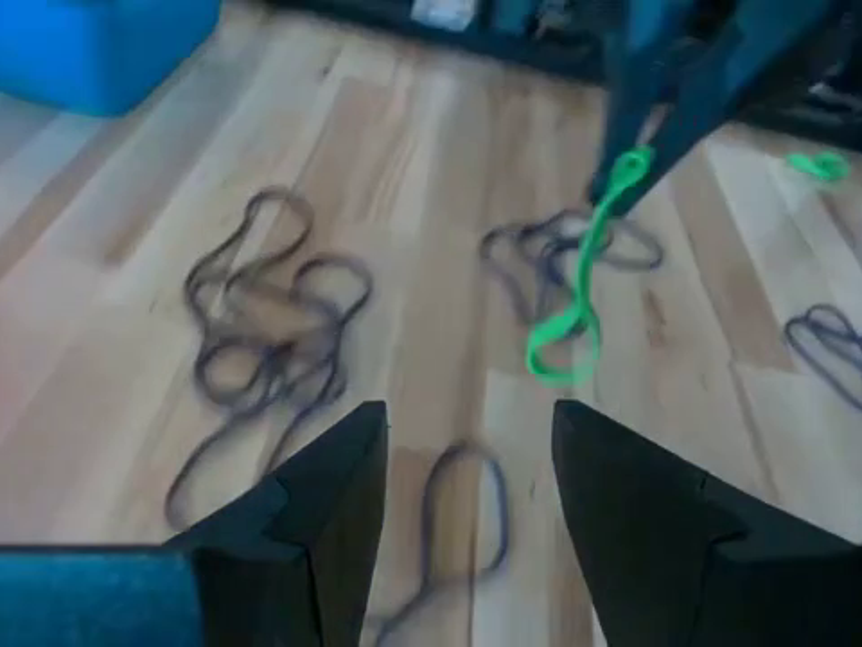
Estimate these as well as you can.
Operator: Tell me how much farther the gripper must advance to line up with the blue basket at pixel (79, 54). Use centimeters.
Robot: 24.9 cm
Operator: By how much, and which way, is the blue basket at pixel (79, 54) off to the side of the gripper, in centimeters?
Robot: 19.9 cm left
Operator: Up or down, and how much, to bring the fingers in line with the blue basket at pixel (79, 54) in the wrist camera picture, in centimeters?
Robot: 8.8 cm up
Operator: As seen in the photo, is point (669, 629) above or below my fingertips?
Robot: below
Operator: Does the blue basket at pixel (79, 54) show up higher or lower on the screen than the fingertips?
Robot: higher
